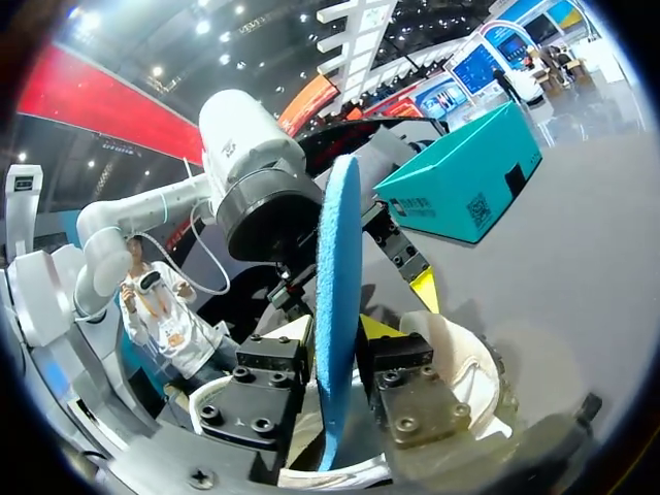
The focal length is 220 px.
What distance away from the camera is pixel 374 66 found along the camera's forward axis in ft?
19.736

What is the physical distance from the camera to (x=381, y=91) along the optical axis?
21.026 feet

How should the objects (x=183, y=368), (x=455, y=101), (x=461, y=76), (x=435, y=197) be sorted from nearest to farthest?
(x=435, y=197)
(x=183, y=368)
(x=461, y=76)
(x=455, y=101)

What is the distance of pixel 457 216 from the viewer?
0.992 feet

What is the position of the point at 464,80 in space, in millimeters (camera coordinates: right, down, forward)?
(4126, -4976, 4704)

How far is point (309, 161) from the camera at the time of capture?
2.532 metres

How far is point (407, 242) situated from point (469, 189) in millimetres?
211

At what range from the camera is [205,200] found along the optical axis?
1.907ft

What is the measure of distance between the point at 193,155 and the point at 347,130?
5413 millimetres

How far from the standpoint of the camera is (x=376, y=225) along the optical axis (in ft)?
0.535

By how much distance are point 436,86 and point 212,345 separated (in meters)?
8.670

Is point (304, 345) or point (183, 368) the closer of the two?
point (304, 345)

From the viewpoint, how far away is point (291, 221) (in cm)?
15.5

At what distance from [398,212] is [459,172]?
0.289m

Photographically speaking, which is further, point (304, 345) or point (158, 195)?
point (158, 195)

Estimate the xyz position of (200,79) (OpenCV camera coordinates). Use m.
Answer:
(-3.481, -4.087, 3.762)

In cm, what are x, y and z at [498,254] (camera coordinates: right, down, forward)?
(22.3, 2.3, 23.7)

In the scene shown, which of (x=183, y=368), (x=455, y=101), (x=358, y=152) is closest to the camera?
(x=183, y=368)

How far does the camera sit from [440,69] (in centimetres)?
573.8

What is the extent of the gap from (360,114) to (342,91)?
1096mm

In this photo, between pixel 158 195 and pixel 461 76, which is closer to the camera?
pixel 158 195

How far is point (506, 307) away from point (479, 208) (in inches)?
6.89

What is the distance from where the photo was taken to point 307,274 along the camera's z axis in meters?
0.198
